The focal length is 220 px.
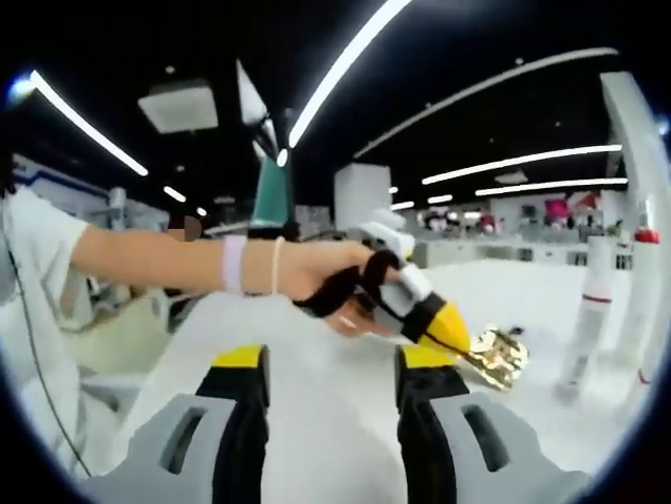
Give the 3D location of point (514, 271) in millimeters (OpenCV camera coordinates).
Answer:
(586, 68, 548)

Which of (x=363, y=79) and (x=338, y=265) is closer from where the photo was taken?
(x=338, y=265)

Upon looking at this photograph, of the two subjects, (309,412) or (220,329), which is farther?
(220,329)

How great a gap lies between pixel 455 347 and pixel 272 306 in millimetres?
335

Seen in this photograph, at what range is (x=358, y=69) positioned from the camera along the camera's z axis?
2.04 metres

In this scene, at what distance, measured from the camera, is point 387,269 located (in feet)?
0.60

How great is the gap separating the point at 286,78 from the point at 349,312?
2966 mm

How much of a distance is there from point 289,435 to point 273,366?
0.314 ft

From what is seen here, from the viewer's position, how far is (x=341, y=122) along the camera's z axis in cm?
333.7

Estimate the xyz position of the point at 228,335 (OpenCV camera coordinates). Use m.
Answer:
(-0.144, 0.115, 0.263)

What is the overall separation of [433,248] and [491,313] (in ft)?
8.95

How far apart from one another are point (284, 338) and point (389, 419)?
0.18 metres

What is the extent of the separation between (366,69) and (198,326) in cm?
295.4

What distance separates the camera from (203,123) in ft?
7.61

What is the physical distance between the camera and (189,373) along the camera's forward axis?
6.38 inches

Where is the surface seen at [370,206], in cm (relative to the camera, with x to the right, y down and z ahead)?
(72.8, -87.7, 434.1)

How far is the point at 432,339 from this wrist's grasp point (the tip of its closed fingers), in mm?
80

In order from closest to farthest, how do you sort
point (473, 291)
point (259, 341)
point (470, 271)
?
point (259, 341) → point (473, 291) → point (470, 271)

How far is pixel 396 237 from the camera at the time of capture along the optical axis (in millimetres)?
225

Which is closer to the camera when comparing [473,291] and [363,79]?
[473,291]

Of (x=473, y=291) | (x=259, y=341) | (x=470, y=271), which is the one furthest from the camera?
(x=470, y=271)

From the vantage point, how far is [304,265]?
0.20 meters

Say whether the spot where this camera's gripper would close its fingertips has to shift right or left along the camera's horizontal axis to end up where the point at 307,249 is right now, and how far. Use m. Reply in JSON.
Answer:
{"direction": "left", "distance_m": 0.036}

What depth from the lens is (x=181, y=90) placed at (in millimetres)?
1515

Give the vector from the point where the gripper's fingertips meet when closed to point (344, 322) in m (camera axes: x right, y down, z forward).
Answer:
(-0.001, 0.016, 0.083)

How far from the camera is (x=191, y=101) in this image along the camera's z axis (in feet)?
5.78

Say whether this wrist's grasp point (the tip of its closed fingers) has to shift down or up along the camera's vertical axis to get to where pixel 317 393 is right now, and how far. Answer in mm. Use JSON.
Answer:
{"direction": "down", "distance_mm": 63}
